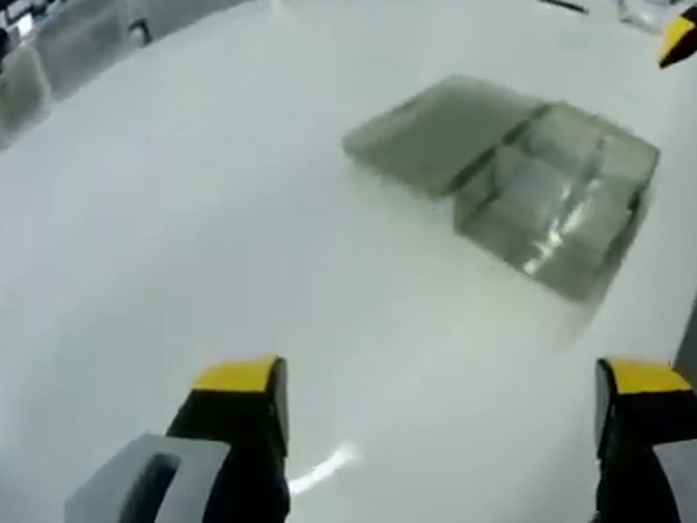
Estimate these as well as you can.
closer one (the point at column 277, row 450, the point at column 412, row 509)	the point at column 277, row 450
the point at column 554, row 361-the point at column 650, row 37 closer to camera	the point at column 554, row 361
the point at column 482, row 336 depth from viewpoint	0.221 m
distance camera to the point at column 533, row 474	0.165 m
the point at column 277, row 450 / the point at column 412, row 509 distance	0.127 m
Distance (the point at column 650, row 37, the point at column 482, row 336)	0.757 m
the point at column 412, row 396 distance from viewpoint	0.209 m
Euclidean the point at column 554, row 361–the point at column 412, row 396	0.090 m
